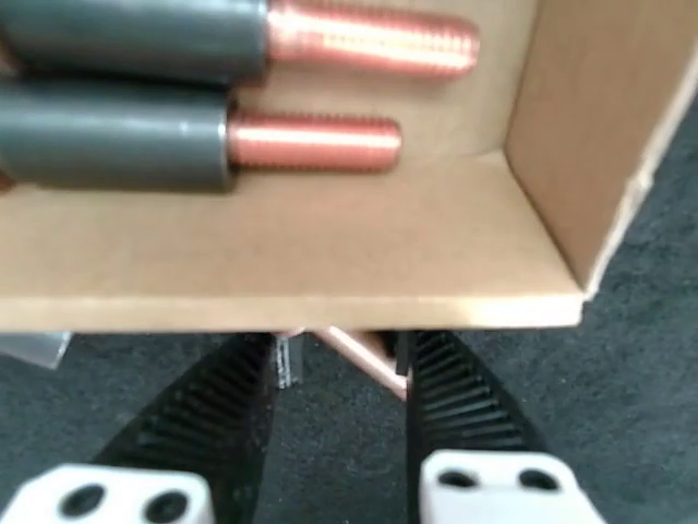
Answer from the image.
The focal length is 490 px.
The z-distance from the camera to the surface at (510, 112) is 0.118 meters.
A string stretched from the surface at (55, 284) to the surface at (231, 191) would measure 0.039 meters.
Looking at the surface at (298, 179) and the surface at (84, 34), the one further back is the surface at (298, 179).
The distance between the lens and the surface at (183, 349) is 0.146 meters.
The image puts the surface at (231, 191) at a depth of 0.108 meters.
